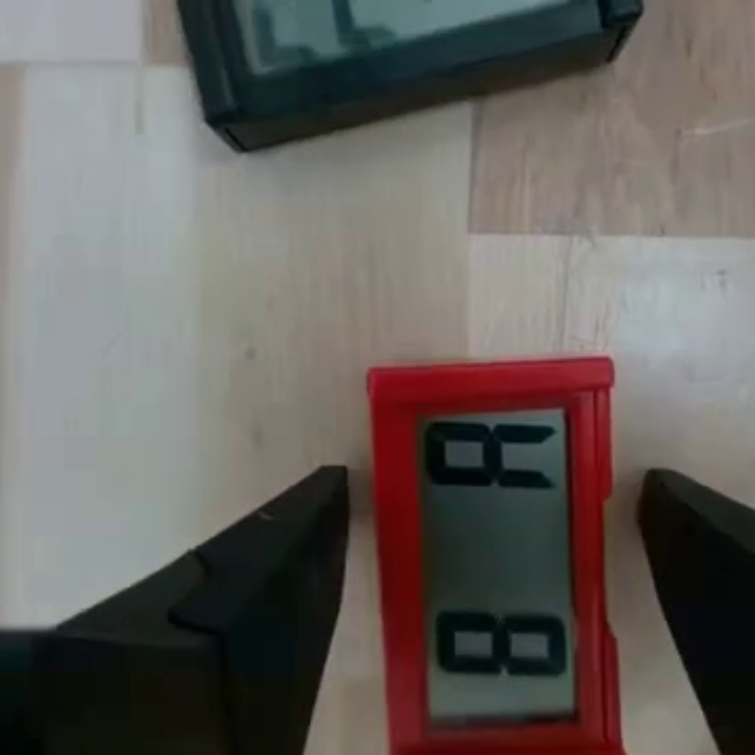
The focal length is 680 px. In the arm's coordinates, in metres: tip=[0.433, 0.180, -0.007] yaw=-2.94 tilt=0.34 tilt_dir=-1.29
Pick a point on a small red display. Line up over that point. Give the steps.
Small red display: at (491, 550)
Going straight down, the gripper lands at: (496, 494)
Error right in the picture ≈ -0.001 m
Error up in the picture ≈ -0.006 m
Picture right, in the arm's axes = (cos(yaw), sin(yaw)) = (cos(-2.94), sin(-2.94)) = (-0.980, -0.200)
Picture up, in the arm's axes = (-sin(yaw), cos(yaw)) = (0.200, -0.980)
Move = error right × picture right + error up × picture up = -0.001 × (-0.980, -0.200) + (-0.006) × (0.200, -0.980) = (0.000, 0.006) m
Target = tip + move = (0.433, 0.180) + (0.000, 0.006) = (0.433, 0.186) m
Distance to move = √(0.000² + 0.006²) = 0.006 m
Lined up already (within 0.02 m)? 0.006 < 0.02, so yes
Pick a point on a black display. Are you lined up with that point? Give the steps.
Black display: at (389, 49)
Going straight down, the gripper lands at: (496, 494)
Error right in the picture ≈ -0.015 m
Error up in the picture ≈ 0.065 m
Picture right, in the arm's axes = (cos(yaw), sin(yaw)) = (cos(-2.94), sin(-2.94)) = (-0.980, -0.200)
Picture up, in the arm's axes = (-sin(yaw), cos(yaw)) = (0.200, -0.980)
Move = error right × picture right + error up × picture up = -0.015 × (-0.980, -0.200) + 0.065 × (0.200, -0.980) = (0.028, -0.061) m
Target = tip + move = (0.433, 0.180) + (0.028, -0.061) = (0.461, 0.119) m
Distance to move = √(0.028² + (-0.061)²) = 0.067 m
Lined up (within 0.02 m)? 0.067 ≥ 0.02, so no
